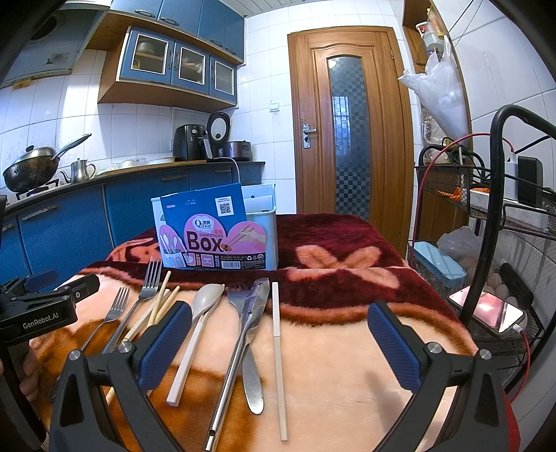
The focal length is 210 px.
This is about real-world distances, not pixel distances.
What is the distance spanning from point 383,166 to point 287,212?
81.6cm

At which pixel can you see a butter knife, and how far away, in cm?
(252, 362), 13.9 cm

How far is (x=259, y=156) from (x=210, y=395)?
67.36 inches

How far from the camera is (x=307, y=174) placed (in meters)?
1.489

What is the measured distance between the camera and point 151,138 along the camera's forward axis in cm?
116.4

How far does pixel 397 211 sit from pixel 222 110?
5.404ft

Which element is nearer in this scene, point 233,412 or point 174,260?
point 233,412

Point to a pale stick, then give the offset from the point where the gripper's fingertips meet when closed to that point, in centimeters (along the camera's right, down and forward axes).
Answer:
[278, 347], offset (-0.1, 4.6, 2.3)

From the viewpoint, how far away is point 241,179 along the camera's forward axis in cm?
141.3

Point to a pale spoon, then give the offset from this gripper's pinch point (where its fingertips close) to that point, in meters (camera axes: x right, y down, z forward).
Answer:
(205,299), offset (-0.076, 0.023, 0.075)

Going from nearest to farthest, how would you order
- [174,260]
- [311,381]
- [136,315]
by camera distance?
[311,381] → [136,315] → [174,260]

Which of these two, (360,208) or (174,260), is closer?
(174,260)

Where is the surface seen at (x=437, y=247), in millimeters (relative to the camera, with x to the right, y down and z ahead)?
(414, 16, 443)

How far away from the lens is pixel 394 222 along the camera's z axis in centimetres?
135.5

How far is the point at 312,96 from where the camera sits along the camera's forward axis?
1.269m

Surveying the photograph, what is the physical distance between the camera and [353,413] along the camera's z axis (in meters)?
0.090

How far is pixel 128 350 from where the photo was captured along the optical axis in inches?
2.25

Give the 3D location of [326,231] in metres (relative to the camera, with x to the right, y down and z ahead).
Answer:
(0.097, -0.021, 0.430)

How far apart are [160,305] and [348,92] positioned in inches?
63.18

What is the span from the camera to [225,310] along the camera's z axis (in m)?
0.201
